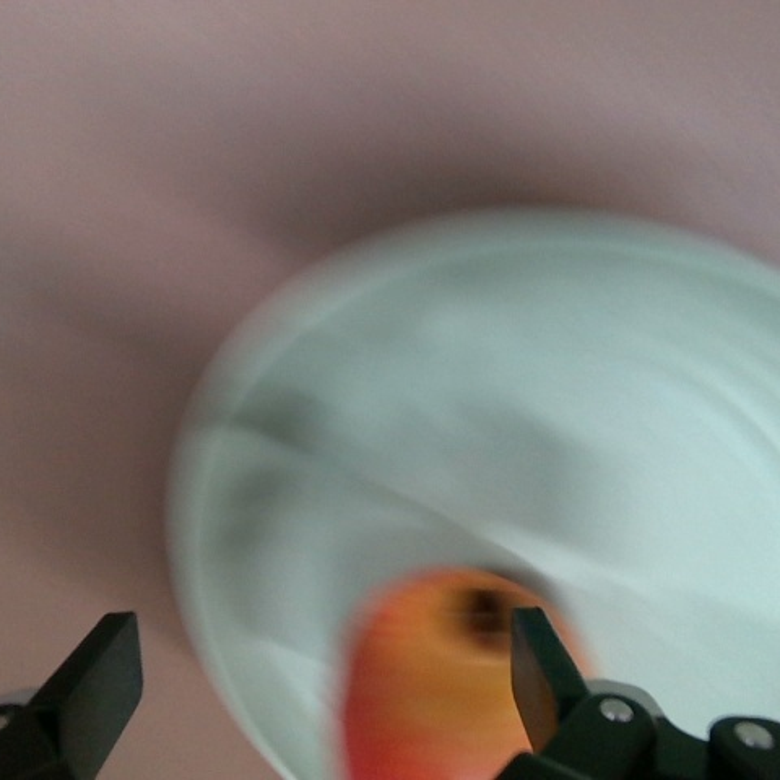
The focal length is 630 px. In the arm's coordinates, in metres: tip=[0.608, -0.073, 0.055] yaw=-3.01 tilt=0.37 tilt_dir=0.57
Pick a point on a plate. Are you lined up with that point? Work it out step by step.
Plate: at (603, 405)
Spot straight below the gripper: (384, 531)
Offset right in the picture ≈ 0.065 m
Offset up in the picture ≈ 0.050 m
Picture right, in the arm's axes = (cos(yaw), sin(yaw)) = (cos(-3.01), sin(-3.01)) = (-0.991, -0.131)
Picture up, in the arm's axes = (-sin(yaw), cos(yaw)) = (0.131, -0.991)
Move = offset right * picture right + offset up * picture up = 0.065 * (-0.991, -0.131) + 0.050 * (0.131, -0.991) = (-0.058, -0.058) m
New position = tip + move = (0.608, -0.073) + (-0.058, -0.058) = (0.550, -0.131) m
Length of the move = sqrt((-0.058)^2 + (-0.058)^2) = 0.082 m
Lined up (within 0.02 m)? 0.082 >= 0.02, so no
